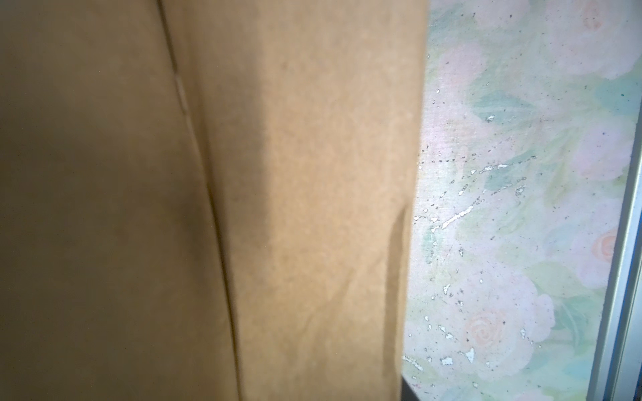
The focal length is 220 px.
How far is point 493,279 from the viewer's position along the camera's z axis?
0.223 m

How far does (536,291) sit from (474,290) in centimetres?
5.9

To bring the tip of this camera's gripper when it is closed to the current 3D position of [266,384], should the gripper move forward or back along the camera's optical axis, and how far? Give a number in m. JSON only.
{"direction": "back", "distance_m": 0.025}

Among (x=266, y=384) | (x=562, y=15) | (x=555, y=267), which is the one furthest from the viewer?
(x=555, y=267)

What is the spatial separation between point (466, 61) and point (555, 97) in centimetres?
8.1

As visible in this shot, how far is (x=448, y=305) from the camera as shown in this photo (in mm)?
231

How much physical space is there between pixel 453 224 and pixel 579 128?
125 mm

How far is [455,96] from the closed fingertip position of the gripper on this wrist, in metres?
0.222

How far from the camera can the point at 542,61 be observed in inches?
7.42

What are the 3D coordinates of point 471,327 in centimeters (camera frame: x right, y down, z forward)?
(16.6, 10.6, 23.4)

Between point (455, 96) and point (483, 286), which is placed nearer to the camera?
point (455, 96)

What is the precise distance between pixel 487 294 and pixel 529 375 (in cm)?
10.2

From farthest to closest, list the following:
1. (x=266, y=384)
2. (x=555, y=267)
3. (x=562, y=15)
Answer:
(x=555, y=267), (x=562, y=15), (x=266, y=384)

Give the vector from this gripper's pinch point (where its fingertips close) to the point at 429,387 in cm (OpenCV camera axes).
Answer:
(13.1, 12.4, 15.5)

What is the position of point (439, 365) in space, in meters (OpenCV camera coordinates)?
(0.138, 0.148, 0.243)

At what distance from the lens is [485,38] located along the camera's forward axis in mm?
188

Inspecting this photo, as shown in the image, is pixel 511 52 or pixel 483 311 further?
pixel 483 311

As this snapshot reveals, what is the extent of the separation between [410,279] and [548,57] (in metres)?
0.211

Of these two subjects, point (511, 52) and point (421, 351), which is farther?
point (421, 351)

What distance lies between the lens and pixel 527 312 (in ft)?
0.745

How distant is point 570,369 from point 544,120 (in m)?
0.241

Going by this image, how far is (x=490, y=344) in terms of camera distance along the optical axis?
0.236 meters

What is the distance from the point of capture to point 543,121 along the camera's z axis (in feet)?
0.643

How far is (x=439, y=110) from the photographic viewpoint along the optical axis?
0.199 metres

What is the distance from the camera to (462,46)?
7.47 inches

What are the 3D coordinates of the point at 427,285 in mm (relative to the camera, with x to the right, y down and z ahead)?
(117, 63, 228)

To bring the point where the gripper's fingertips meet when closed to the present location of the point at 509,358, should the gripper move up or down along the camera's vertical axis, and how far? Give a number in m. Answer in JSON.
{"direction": "down", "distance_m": 0.087}
